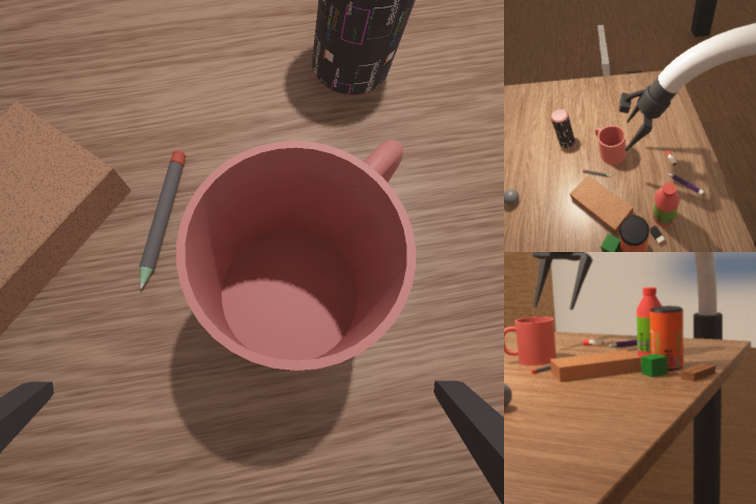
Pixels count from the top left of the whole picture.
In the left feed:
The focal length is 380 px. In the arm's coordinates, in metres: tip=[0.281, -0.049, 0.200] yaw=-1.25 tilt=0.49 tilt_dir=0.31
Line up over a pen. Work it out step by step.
Pen: pixel (162, 215)
Spot straight below the gripper: (261, 376)
Offset right in the image: about -0.060 m
Offset up in the image: about 0.090 m
Image right, in the arm's axes = (cos(yaw), sin(yaw)) = (cos(-1.25), sin(-1.25)) = (0.315, -0.949)
Image up, in the arm's axes = (-sin(yaw), cos(yaw)) = (0.949, 0.315)
Move = offset right * image right + offset up * image up = -0.060 * (0.315, -0.949) + 0.090 * (0.949, 0.315) = (0.067, 0.085) m
New position = tip + move = (0.281, -0.049) + (0.067, 0.085) = (0.348, 0.036) m
Distance to move = sqrt(0.067^2 + 0.085^2) = 0.108 m
Lined up before the move (within 0.02 m)? 0.108 >= 0.02, so no
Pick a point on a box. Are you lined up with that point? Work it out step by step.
Box: pixel (15, 225)
Spot straight below the gripper: (261, 376)
Offset right in the image: about -0.129 m
Offset up in the image: about 0.077 m
Image right, in the arm's axes = (cos(yaw), sin(yaw)) = (cos(-1.25), sin(-1.25)) = (0.315, -0.949)
Image up, in the arm's axes = (-sin(yaw), cos(yaw)) = (0.949, 0.315)
Move = offset right * image right + offset up * image up = -0.129 * (0.315, -0.949) + 0.077 * (0.949, 0.315) = (0.032, 0.147) m
New position = tip + move = (0.281, -0.049) + (0.032, 0.147) = (0.313, 0.098) m
Distance to move = sqrt(0.032^2 + 0.147^2) = 0.150 m
Lined up (within 0.02 m)? 0.150 >= 0.02, so no
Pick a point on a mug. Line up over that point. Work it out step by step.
Mug: pixel (297, 253)
Spot straight below the gripper: (261, 376)
Offset right in the image: about 0.020 m
Offset up in the image: about 0.068 m
Image right, in the arm's axes = (cos(yaw), sin(yaw)) = (cos(-1.25), sin(-1.25)) = (0.315, -0.949)
Image up, in the arm's axes = (-sin(yaw), cos(yaw)) = (0.949, 0.315)
Move = offset right * image right + offset up * image up = 0.020 * (0.315, -0.949) + 0.068 * (0.949, 0.315) = (0.071, 0.002) m
New position = tip + move = (0.281, -0.049) + (0.071, 0.002) = (0.352, -0.047) m
Distance to move = sqrt(0.071^2 + 0.002^2) = 0.071 m
Lined up before the move (within 0.02 m)? 0.071 >= 0.02, so no
